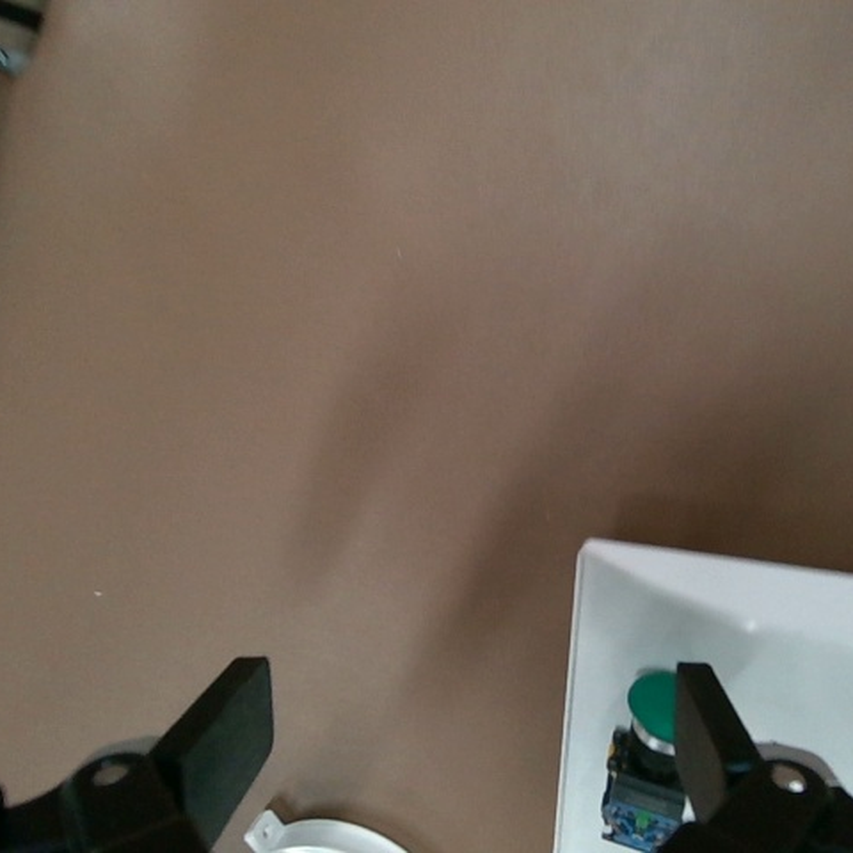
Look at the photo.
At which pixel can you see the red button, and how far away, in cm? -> I can't see the red button here.
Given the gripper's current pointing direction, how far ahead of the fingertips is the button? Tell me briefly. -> The button is 12.7 centimeters ahead.
